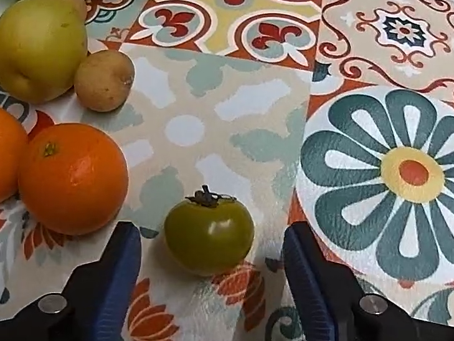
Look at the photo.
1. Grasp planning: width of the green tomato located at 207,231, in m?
0.028
